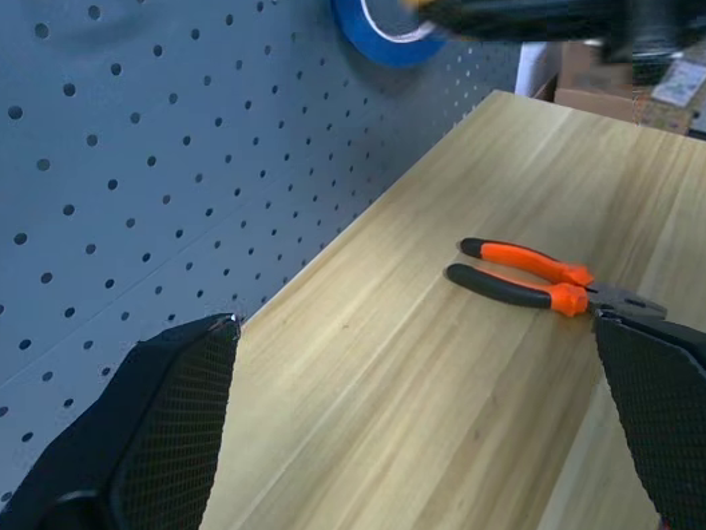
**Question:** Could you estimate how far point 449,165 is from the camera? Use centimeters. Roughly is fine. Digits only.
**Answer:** 50

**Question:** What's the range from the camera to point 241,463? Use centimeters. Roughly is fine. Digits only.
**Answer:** 31

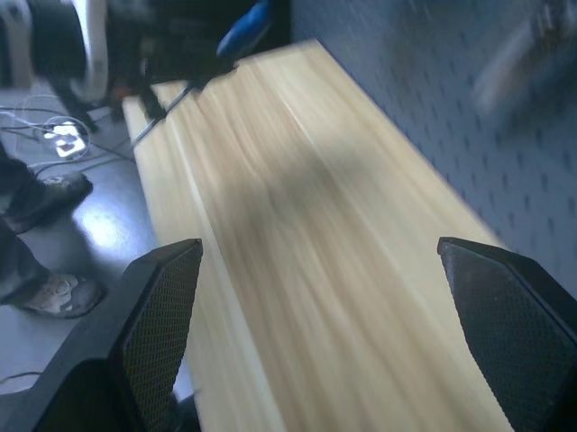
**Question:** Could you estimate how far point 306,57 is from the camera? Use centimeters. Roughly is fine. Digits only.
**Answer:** 51

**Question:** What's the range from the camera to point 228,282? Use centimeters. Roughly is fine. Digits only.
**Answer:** 31

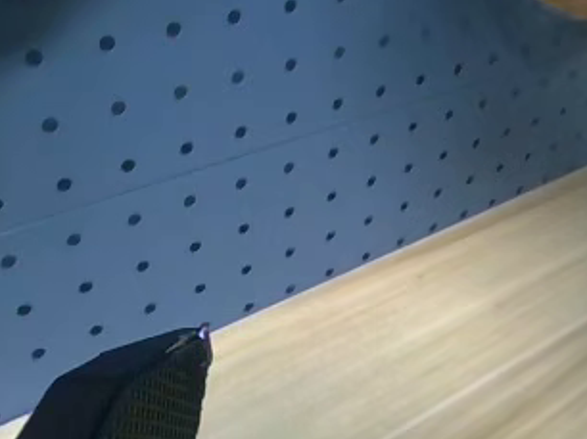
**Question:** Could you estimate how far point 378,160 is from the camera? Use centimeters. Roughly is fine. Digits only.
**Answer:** 36

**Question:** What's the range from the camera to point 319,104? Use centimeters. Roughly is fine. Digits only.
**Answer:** 32

